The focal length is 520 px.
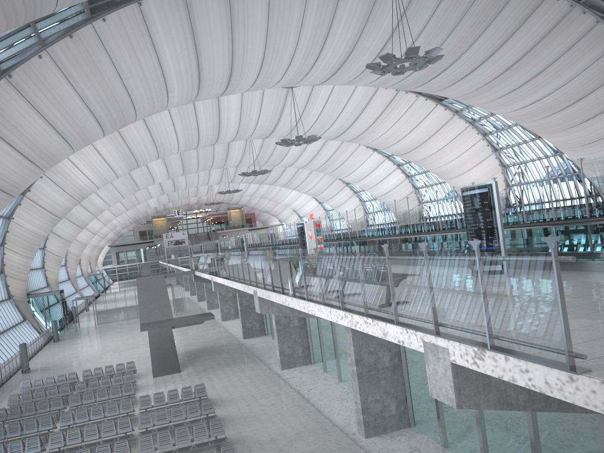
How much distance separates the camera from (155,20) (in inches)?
999

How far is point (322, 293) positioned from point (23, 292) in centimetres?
4409

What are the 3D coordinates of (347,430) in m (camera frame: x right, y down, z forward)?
(1.47, 6.55, 16.77)

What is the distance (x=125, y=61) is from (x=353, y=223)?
14.2 m

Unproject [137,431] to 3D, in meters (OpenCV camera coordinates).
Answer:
(-6.01, 7.47, 19.05)

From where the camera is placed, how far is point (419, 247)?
237 inches

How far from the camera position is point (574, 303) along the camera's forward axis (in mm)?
6734

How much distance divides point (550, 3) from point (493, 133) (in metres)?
21.5

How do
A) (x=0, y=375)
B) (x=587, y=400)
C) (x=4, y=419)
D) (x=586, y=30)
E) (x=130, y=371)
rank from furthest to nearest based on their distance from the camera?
(x=586, y=30)
(x=0, y=375)
(x=130, y=371)
(x=4, y=419)
(x=587, y=400)

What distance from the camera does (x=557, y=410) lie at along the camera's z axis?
608 centimetres

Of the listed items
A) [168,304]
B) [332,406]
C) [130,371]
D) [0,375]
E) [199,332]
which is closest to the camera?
[332,406]

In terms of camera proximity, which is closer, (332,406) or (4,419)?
(332,406)

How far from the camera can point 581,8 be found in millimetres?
31735

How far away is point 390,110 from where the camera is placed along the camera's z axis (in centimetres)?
5078

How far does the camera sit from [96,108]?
2809 cm

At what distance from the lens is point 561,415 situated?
10.2 metres

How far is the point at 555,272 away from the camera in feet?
13.4

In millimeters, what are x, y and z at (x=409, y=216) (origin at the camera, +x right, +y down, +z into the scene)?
(3851, -369, 18713)

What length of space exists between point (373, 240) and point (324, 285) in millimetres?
9177

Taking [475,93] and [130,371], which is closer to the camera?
[130,371]

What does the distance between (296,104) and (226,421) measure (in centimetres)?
3441

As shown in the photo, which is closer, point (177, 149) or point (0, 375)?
point (0, 375)

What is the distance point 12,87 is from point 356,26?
18498 millimetres
